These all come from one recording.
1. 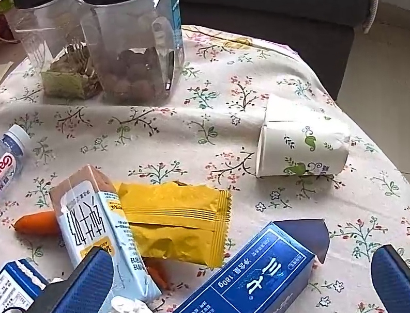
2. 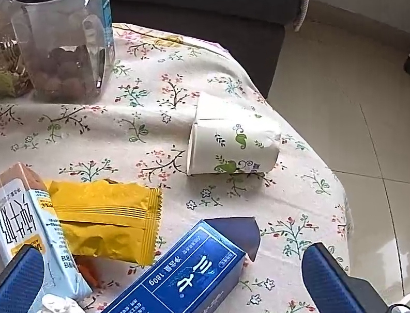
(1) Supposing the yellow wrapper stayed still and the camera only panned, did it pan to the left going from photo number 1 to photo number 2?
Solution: no
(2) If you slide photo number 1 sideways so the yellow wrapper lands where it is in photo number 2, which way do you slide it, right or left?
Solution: left
